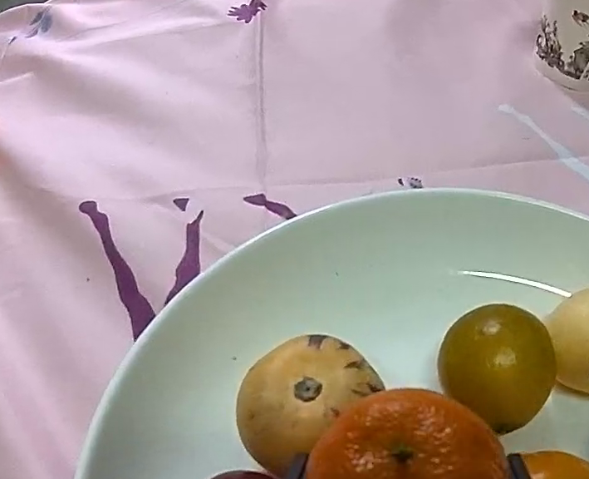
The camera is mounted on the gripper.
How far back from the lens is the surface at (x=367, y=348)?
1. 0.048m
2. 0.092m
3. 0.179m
3.
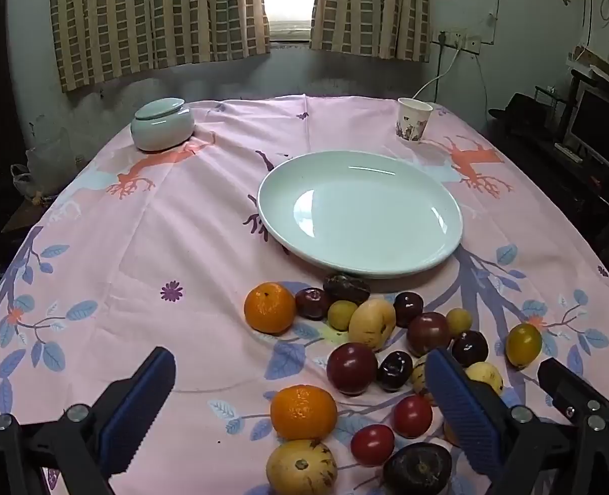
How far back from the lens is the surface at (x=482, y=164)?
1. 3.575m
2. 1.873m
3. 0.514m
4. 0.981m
3.
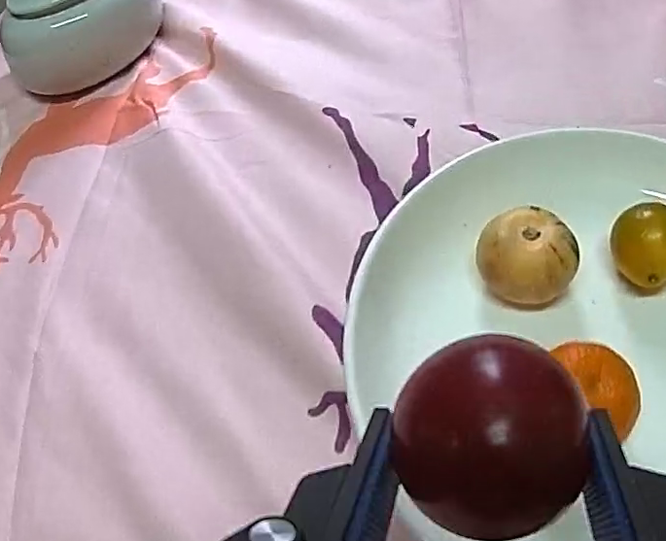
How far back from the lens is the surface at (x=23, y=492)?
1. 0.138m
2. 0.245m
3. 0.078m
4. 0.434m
2.
